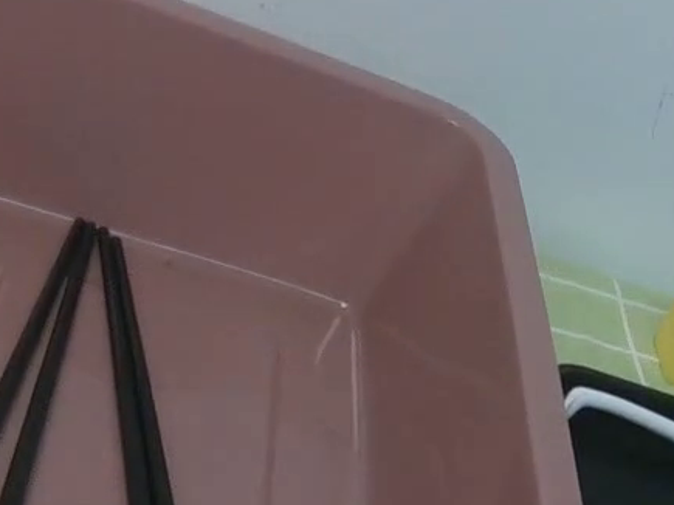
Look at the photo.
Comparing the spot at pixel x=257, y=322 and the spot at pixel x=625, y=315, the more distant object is the spot at pixel x=625, y=315.
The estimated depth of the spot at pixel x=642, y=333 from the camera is 66.5 centimeters.
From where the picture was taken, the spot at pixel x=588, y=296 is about 67.3 centimeters away.
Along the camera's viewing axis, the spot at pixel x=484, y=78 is 63.3 centimeters out.
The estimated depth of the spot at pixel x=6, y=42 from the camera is 52.0 centimeters.
